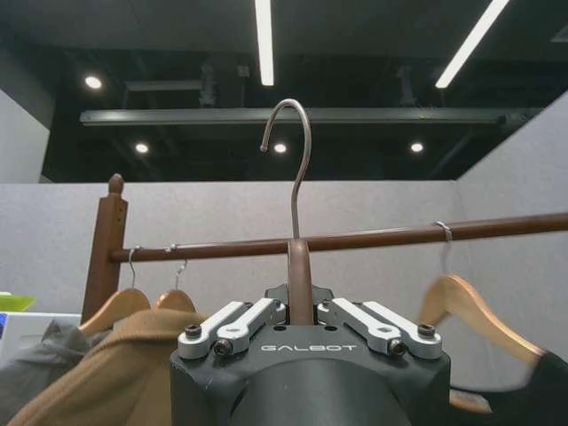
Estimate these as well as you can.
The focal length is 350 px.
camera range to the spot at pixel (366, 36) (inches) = 137.5
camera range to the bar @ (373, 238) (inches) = 20.8
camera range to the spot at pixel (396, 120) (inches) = 153.4
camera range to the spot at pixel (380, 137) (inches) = 168.7
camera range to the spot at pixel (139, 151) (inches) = 189.8
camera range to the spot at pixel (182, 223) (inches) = 90.3
